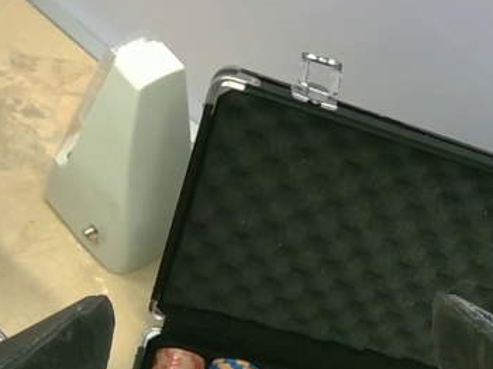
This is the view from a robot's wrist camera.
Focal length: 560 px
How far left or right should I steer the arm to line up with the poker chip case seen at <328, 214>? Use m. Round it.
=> 0.04 m right, more or less.
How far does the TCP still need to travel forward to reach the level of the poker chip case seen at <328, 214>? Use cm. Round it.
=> Roughly 18 cm ahead of the tips.
